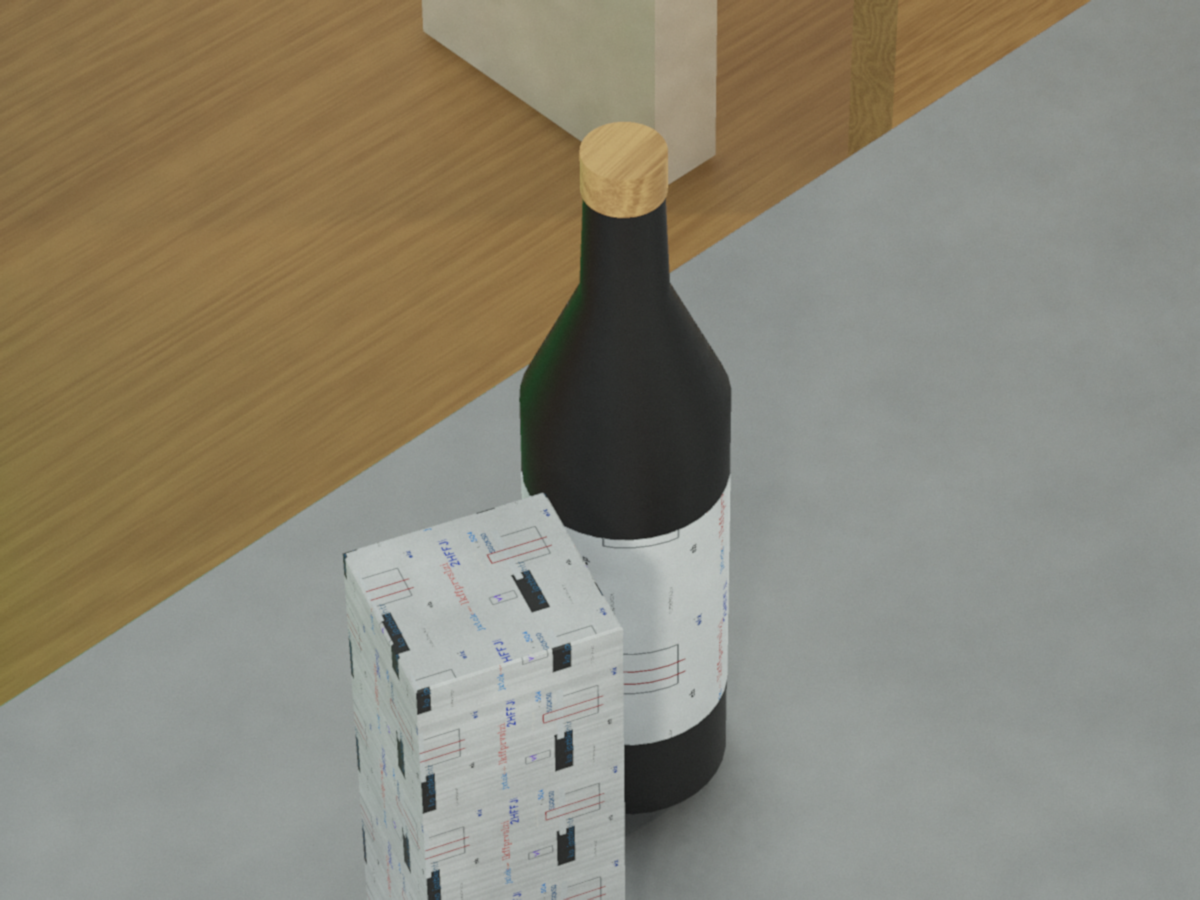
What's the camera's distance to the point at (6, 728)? Roughly 1.75 meters.
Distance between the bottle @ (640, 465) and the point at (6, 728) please Roughly 0.31 meters.
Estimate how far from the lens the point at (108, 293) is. Roughly 3.18 meters.
